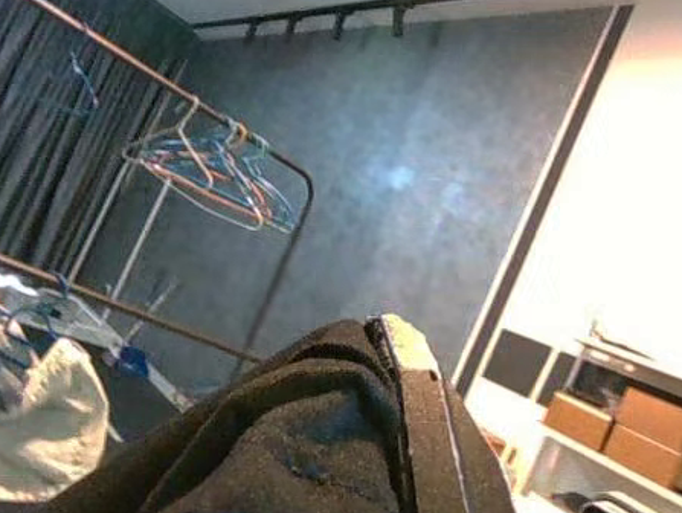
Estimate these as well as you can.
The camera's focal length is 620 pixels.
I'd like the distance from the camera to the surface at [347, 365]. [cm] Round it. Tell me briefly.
Roughly 8 centimetres.
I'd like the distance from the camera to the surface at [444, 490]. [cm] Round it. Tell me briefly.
Roughly 7 centimetres.
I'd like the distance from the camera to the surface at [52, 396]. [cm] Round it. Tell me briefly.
Roughly 99 centimetres.
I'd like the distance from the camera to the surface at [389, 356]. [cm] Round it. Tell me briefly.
Roughly 9 centimetres.
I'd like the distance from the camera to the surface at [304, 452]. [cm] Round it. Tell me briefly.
Roughly 7 centimetres.
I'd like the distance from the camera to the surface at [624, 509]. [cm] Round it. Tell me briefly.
Roughly 29 centimetres.
